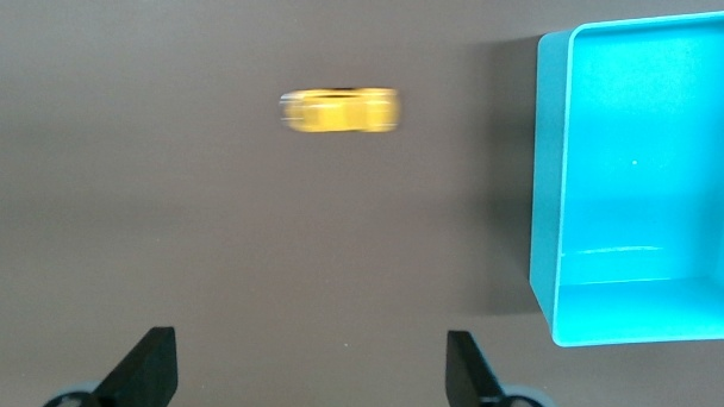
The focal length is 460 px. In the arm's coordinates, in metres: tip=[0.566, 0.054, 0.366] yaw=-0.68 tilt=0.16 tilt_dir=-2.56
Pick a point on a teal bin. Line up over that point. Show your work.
Teal bin: at (548, 185)
Spot straight below the gripper: (349, 137)
Offset right in the image ≈ 0.206 m
Offset up in the image ≈ -0.040 m
Image right, in the arm's axes = (cos(yaw), sin(yaw)) = (cos(-0.68), sin(-0.68)) = (0.778, -0.629)
Image up, in the arm's axes = (-sin(yaw), cos(yaw)) = (0.629, 0.778)
Move = offset right × image right + offset up × image up = 0.206 × (0.778, -0.629) + (-0.040) × (0.629, 0.778) = (0.135, -0.161) m
New position = tip + move = (0.566, 0.054) + (0.135, -0.161) = (0.701, -0.107) m
Distance to move = √(0.135² + (-0.161)²) = 0.210 m
Lined up before moving (within 0.02 m)? 0.210 ≥ 0.02, so no
